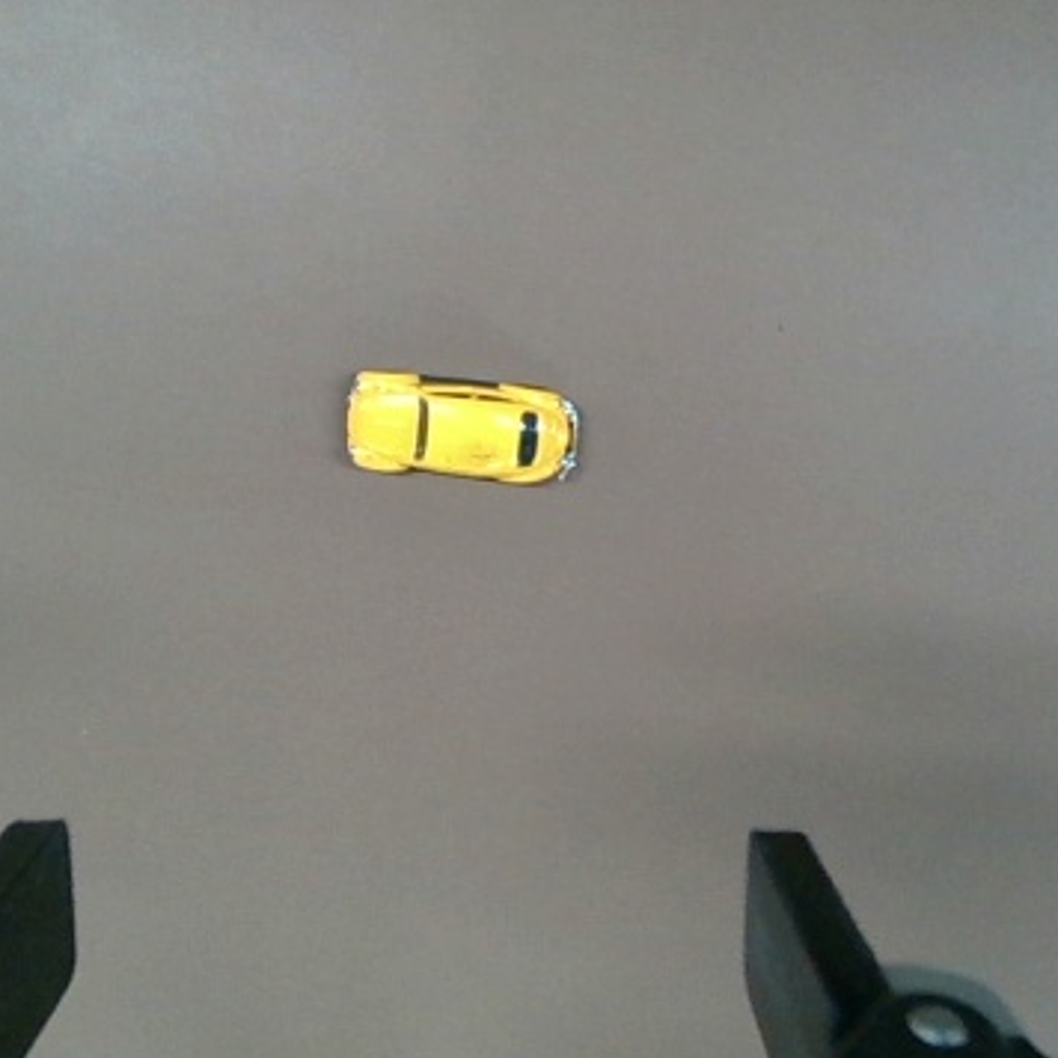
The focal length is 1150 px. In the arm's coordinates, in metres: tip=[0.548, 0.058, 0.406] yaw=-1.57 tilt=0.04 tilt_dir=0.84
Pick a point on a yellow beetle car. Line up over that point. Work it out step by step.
Yellow beetle car: pixel (509, 432)
Where the gripper would land: (487, 480)
Gap right in the picture ≈ 0.011 m
Gap up in the picture ≈ 0.027 m
Picture right, in the arm's axes = (cos(yaw), sin(yaw)) = (cos(-1.57), sin(-1.57)) = (0.001, -1.000)
Picture up, in the arm's axes = (-sin(yaw), cos(yaw)) = (1.000, 0.001)
Move = gap right × picture right + gap up × picture up = 0.011 × (0.001, -1.000) + 0.027 × (1.000, 0.001) = (0.027, -0.011) m
Goal = tip + move = (0.548, 0.058) + (0.027, -0.011) = (0.575, 0.047) m
Distance to move = √(0.027² + (-0.011)²) = 0.029 m
Lined up before moving (within 0.02 m)? 0.029 ≥ 0.02, so no
